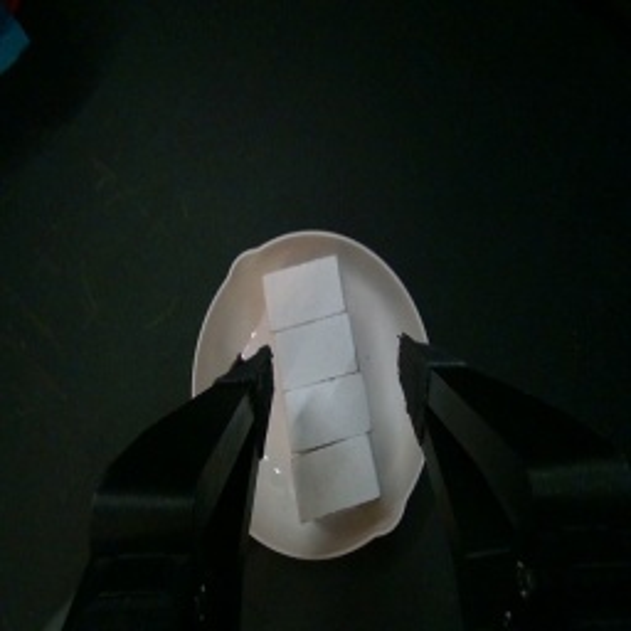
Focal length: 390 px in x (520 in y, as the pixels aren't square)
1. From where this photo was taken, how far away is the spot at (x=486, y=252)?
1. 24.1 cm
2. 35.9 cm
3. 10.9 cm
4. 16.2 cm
1
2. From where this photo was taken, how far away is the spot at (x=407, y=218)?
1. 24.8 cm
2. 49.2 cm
1
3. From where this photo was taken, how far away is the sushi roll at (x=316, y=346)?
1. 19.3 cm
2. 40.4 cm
1
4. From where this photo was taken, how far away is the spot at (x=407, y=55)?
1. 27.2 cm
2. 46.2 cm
1
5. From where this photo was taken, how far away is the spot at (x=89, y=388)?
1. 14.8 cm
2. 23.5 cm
2
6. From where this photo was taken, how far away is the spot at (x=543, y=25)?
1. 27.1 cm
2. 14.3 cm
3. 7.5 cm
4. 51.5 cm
1
